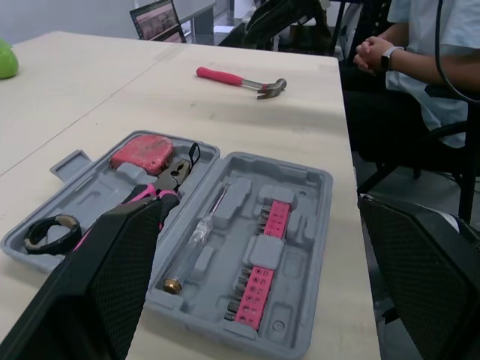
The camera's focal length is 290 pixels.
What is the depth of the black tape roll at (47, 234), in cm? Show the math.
True size ≈ 4.3 cm
Opposite edges: (25, 234), (81, 234)
Size in the image = 81 - 25 = 56 px
Depth = focal length × true size / size in the image = 290 × 4.3 / 56 = 22.3 cm
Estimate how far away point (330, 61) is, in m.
0.719
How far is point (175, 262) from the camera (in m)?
0.228
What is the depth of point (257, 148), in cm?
38.5
